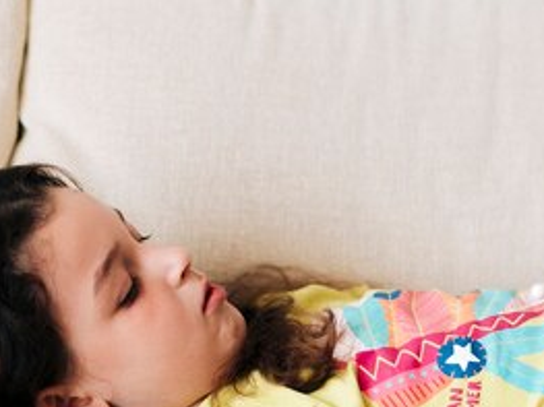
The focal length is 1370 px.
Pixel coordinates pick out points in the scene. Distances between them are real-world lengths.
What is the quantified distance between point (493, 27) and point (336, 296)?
0.36 metres

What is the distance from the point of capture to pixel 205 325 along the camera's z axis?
1.25m

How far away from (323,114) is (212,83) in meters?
0.13

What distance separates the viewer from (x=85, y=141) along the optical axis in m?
1.48

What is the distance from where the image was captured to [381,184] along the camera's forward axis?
1.44 metres

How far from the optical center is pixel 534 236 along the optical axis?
142 centimetres

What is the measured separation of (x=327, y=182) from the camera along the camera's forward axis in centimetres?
145

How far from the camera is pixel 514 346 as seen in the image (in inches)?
49.3

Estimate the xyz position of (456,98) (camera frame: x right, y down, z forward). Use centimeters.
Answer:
(20, -11, 146)

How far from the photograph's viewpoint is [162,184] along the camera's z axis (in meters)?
1.45

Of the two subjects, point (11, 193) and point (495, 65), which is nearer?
point (11, 193)

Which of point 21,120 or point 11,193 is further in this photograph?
point 21,120

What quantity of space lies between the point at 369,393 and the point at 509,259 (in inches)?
10.6

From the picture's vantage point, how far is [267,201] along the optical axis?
4.75 feet

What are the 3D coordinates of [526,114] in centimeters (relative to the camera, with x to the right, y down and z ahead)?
(27, -9, 145)

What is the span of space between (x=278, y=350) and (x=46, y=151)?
1.26ft

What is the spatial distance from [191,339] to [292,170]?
285 mm

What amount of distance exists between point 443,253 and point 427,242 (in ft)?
0.07

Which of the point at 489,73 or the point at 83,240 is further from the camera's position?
the point at 489,73

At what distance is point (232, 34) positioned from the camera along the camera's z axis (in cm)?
151

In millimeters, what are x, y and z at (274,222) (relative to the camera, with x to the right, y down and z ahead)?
(2, 20, 1444)
